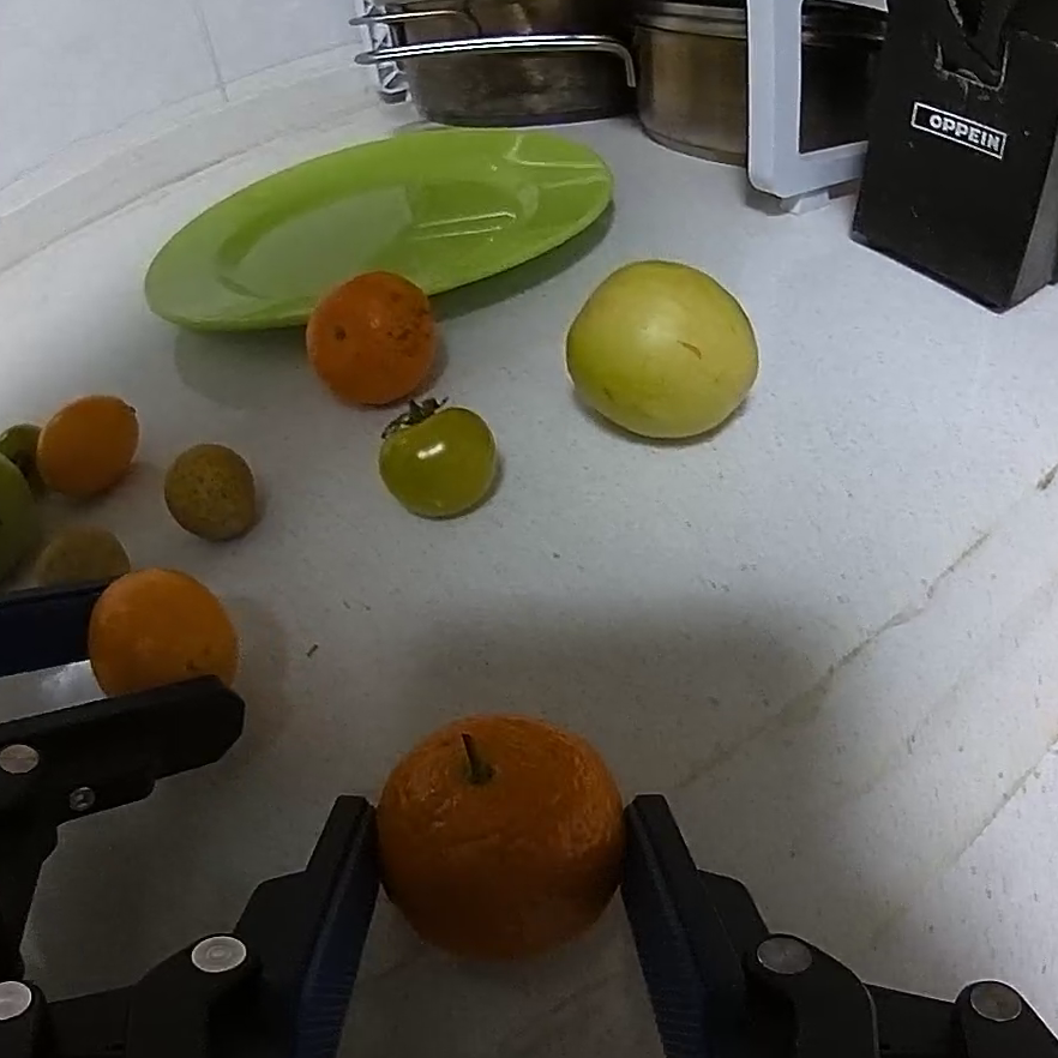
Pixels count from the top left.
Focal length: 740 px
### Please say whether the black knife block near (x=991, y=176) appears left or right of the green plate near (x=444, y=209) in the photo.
Right.

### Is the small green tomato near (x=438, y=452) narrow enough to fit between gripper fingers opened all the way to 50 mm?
Yes.

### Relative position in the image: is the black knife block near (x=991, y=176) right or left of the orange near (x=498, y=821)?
Right.

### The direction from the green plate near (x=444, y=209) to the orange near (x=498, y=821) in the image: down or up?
Down.

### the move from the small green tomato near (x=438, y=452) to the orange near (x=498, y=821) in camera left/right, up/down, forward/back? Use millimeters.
Right 15 mm, then down 68 mm, then back 78 mm.

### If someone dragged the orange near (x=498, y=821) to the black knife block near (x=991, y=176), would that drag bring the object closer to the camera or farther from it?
Farther.

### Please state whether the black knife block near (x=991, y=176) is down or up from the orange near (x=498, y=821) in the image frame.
Up.

